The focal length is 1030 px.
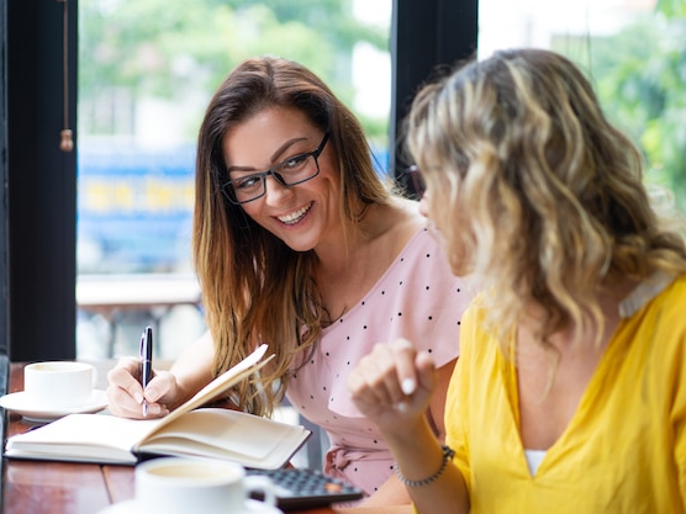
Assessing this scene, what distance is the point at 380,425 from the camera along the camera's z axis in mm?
1240

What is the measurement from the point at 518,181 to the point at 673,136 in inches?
64.0

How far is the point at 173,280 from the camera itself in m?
4.51

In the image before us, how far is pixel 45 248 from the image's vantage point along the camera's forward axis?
2.37m

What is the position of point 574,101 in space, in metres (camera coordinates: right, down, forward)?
(0.26, -0.18, 1.17)

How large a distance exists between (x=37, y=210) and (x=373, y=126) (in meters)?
1.08

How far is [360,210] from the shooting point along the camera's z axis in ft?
6.25

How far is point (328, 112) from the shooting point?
1.81 meters

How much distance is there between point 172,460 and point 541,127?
537 millimetres

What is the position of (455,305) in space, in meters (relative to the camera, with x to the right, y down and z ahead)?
(0.20, 0.08, 1.80)

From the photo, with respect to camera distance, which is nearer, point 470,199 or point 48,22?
point 470,199

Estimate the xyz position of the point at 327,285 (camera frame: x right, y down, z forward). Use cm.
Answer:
(-3, 5, 194)

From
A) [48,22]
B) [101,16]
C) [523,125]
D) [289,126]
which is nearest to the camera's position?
[523,125]

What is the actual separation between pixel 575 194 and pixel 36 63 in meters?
1.54

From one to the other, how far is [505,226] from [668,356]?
0.24 m

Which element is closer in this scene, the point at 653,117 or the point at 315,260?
the point at 315,260

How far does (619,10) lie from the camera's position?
2545 mm

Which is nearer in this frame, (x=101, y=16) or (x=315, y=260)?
(x=315, y=260)

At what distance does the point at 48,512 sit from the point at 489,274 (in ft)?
1.88

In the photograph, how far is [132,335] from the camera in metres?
3.95

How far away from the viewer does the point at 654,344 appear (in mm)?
1186

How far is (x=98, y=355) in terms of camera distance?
348cm

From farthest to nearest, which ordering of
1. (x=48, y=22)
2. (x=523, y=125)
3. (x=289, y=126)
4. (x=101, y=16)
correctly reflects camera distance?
1. (x=101, y=16)
2. (x=48, y=22)
3. (x=289, y=126)
4. (x=523, y=125)
